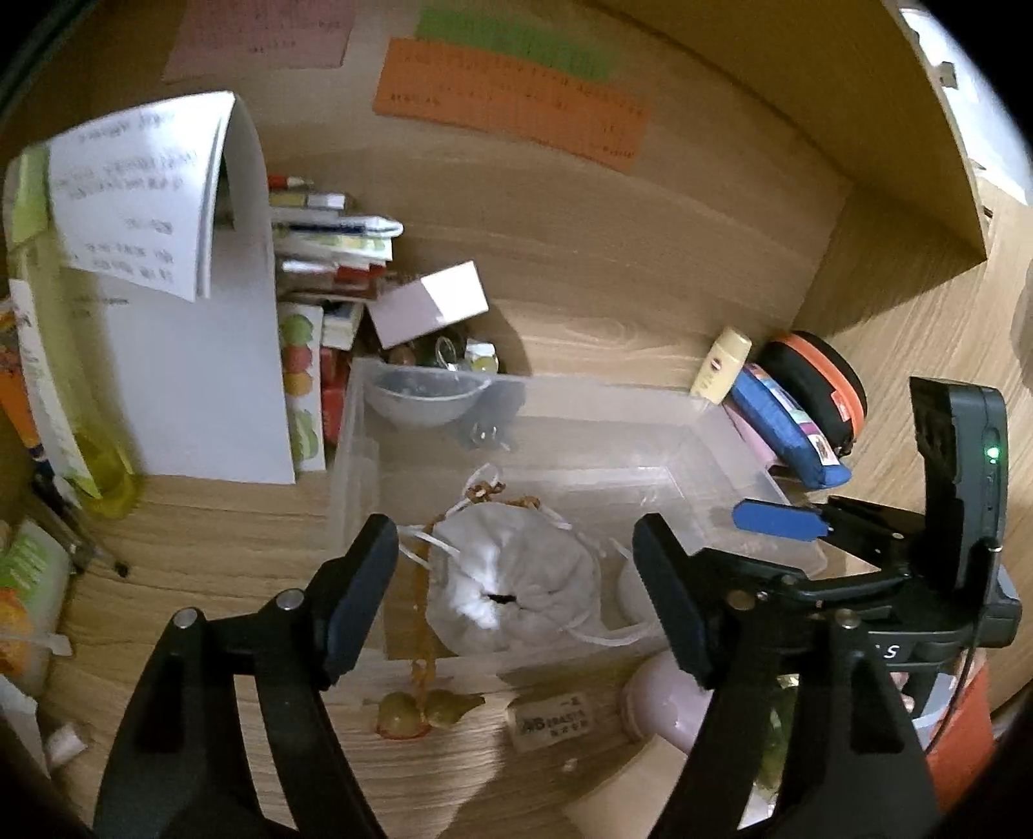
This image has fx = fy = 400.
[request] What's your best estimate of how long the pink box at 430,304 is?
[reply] approx. 7.2 centimetres
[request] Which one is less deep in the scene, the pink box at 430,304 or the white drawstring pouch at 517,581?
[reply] the white drawstring pouch
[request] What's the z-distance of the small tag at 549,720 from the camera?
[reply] approx. 14.2 centimetres
